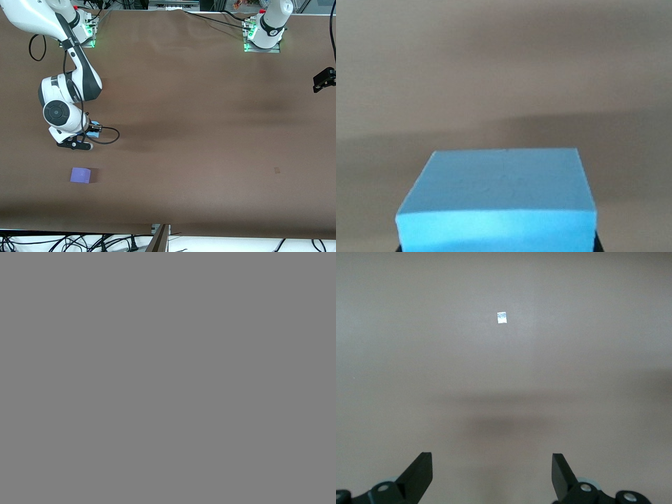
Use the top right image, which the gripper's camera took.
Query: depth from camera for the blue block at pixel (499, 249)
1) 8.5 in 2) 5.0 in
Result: 2
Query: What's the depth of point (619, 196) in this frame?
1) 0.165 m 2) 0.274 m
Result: 2
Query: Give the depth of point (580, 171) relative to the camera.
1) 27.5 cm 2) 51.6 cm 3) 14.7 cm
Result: 3
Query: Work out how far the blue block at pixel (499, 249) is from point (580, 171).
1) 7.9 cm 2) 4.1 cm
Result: 2
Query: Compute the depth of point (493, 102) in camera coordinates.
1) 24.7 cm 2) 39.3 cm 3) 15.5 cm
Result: 1
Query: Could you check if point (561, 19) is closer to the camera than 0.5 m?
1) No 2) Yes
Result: 2
